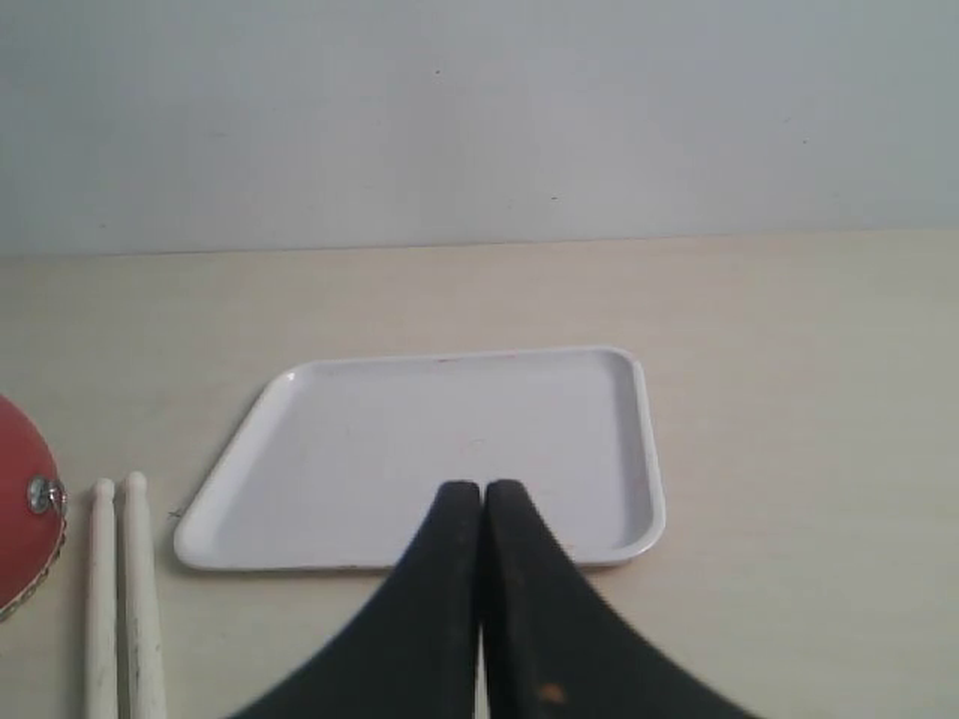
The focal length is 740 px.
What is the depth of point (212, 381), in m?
0.562
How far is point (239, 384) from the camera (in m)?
0.554
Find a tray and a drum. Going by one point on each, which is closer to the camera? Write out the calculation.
Tray: pixel (331, 471), depth: about 44.6 cm
Drum: pixel (32, 490), depth: about 39.3 cm
Comparison: 39.3 < 44.6
Closer to the camera: drum
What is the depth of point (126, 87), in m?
0.718
